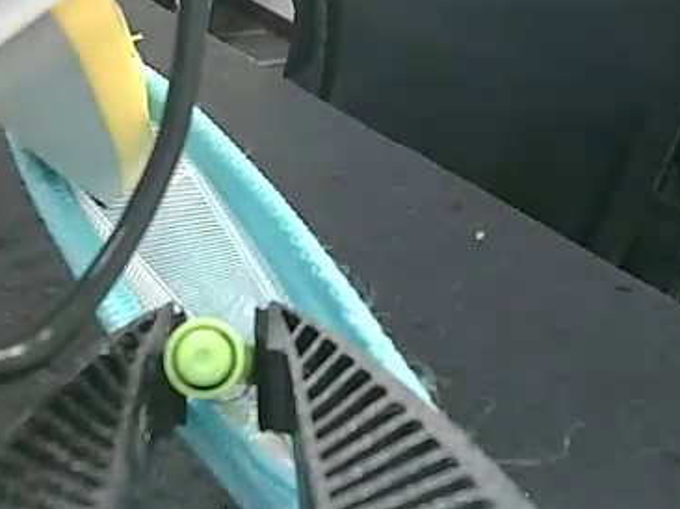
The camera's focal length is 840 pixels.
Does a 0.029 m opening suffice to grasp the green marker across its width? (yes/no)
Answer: Yes.
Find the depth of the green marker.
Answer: Roughly 0.124 m.
